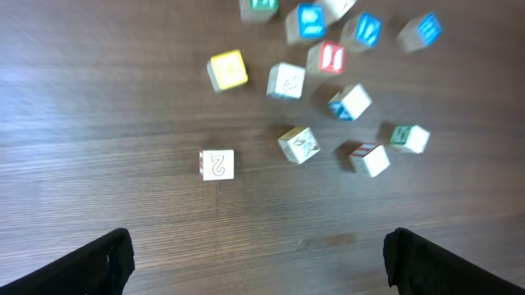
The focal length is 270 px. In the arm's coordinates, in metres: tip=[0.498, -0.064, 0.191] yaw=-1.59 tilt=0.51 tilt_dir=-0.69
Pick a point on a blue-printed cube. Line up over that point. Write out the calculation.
Blue-printed cube: at (362, 29)
Spot straight below the gripper: (205, 171)
Error right in the image ≈ 0.173 m
Error up in the image ≈ 0.155 m
Image right, in the arm's axes = (cos(yaw), sin(yaw)) = (cos(-1.59), sin(-1.59)) = (-0.019, -1.000)
Image up, in the arm's axes = (-sin(yaw), cos(yaw)) = (1.000, -0.019)
Move = error right × image right + error up × image up = 0.173 × (-0.019, -1.000) + 0.155 × (1.000, -0.019) = (0.152, -0.176) m
New position = tip + move = (0.498, -0.064) + (0.152, -0.176) = (0.650, -0.240) m
Length of the move = √(0.152² + (-0.176)²) = 0.233 m
Lined up before the move (within 0.02 m)? 0.233 ≥ 0.02, so no
